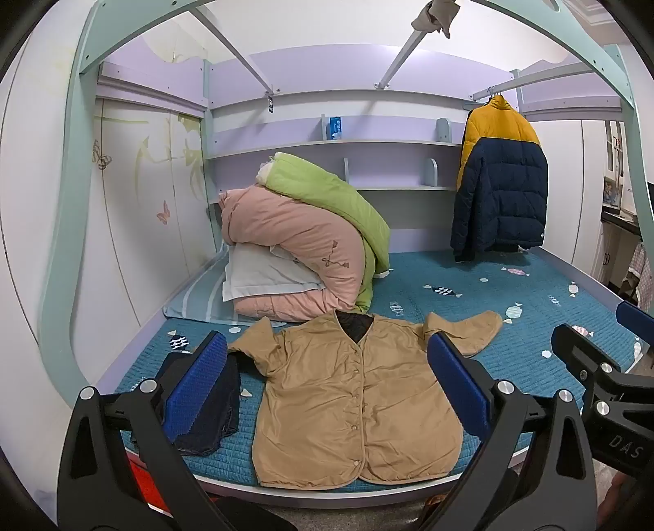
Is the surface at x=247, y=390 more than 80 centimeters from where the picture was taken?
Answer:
no
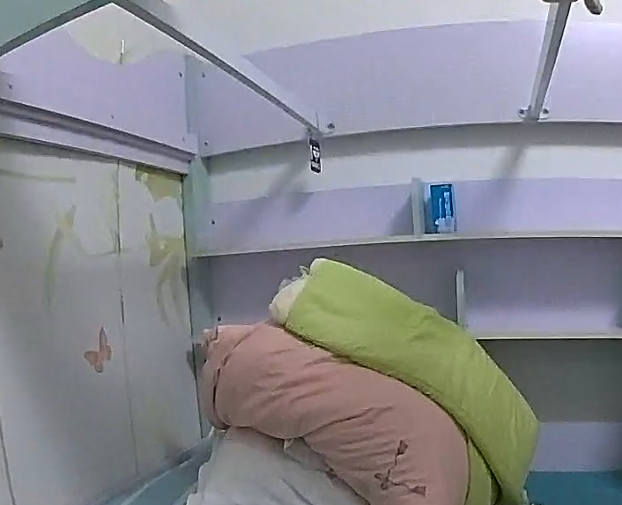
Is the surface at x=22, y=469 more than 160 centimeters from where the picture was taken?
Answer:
no
